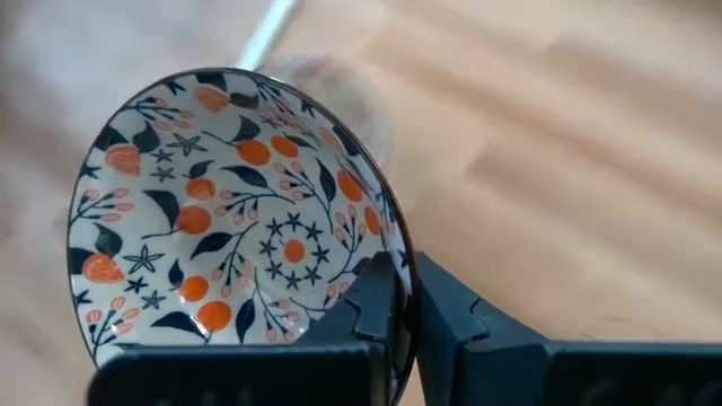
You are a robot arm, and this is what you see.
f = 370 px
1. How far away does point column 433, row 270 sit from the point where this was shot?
The depth is 9.1 centimeters.
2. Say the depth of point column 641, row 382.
About 3.5 centimeters.
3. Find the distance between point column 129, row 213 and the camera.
It's about 14.9 centimeters away.
